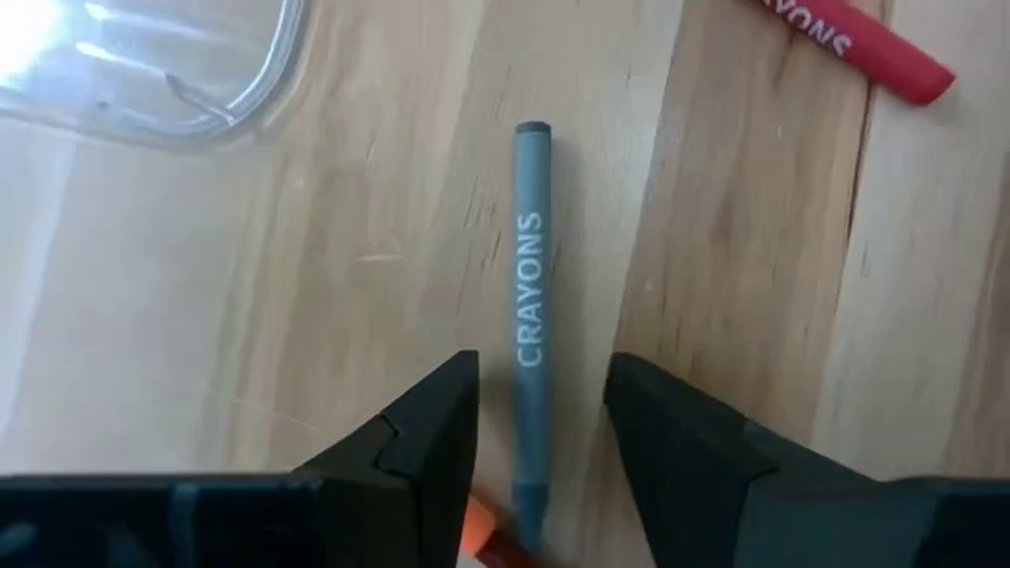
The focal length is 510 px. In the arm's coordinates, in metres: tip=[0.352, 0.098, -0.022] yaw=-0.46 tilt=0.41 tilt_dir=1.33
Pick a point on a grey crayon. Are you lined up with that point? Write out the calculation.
Grey crayon: at (531, 322)
Where the gripper would land: (556, 378)
Error right in the image: about -0.005 m
Error up in the image: about 0.012 m
Image right, in the arm's axes = (cos(yaw), sin(yaw)) = (cos(-0.46), sin(-0.46)) = (0.896, -0.444)
Image up, in the arm's axes = (-sin(yaw), cos(yaw)) = (0.444, 0.896)
Move = error right * image right + error up * image up = -0.005 * (0.896, -0.444) + 0.012 * (0.444, 0.896) = (0.001, 0.013) m
Target = tip + move = (0.352, 0.098) + (0.001, 0.013) = (0.353, 0.111) m
Distance to move = sqrt(0.001^2 + 0.013^2) = 0.013 m
Lined up (within 0.02 m)? 0.013 < 0.02, so yes
